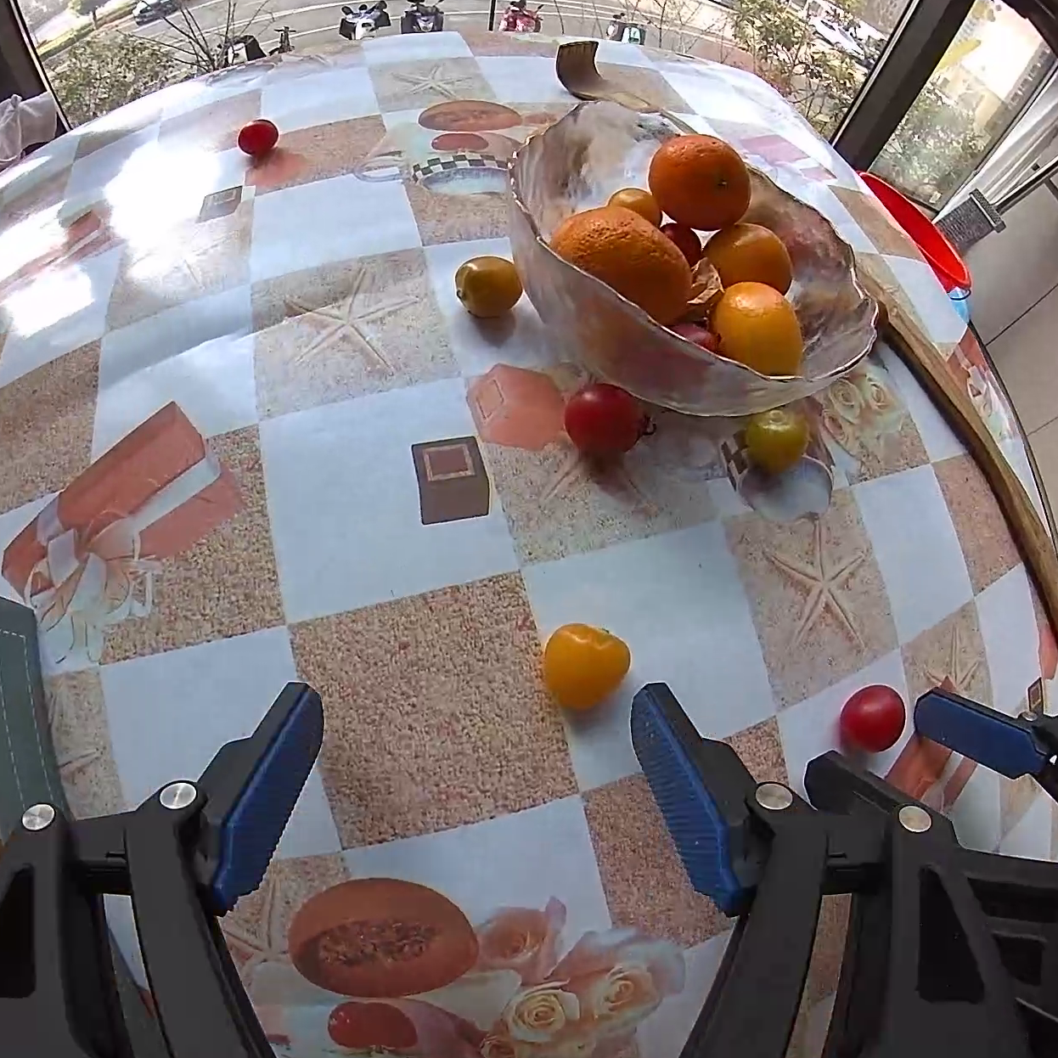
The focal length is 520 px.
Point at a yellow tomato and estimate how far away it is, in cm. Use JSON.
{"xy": [587, 664], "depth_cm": 12.0}
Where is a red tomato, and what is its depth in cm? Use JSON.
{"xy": [259, 137], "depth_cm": 17.6}
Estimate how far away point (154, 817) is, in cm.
6.2
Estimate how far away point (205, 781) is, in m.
0.07
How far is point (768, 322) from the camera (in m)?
0.13
